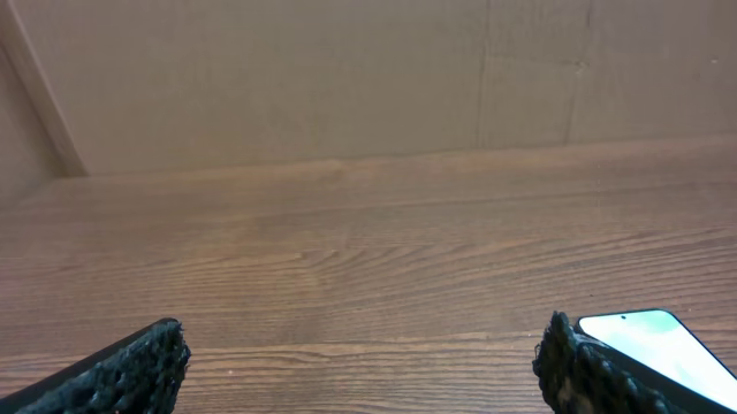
Q: gap between jaw tips and the phone at <646, 334> (inches)? Reply in plain English.
A: Looks like 10.8 inches.
